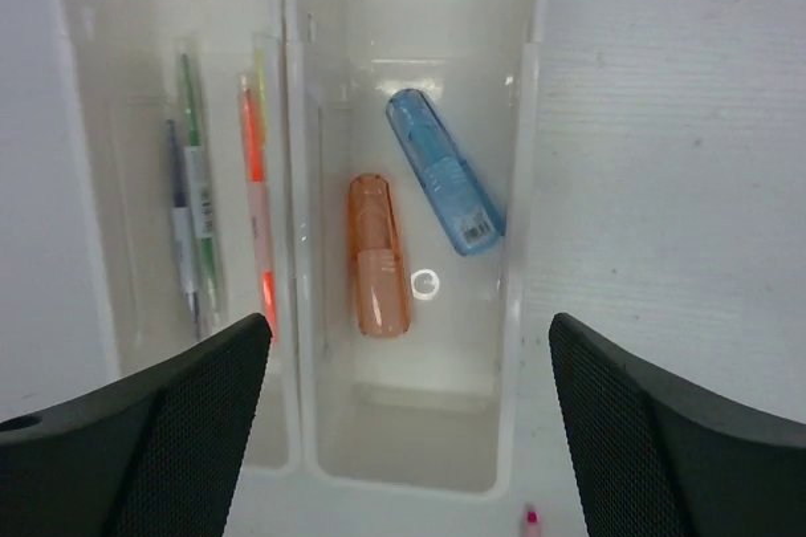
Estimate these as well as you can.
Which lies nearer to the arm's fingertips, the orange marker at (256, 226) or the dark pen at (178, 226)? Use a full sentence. In the comparison of the orange marker at (256, 226) and the dark pen at (178, 226), the gripper's nearest is the orange marker.
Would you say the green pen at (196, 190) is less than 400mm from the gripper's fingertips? Yes.
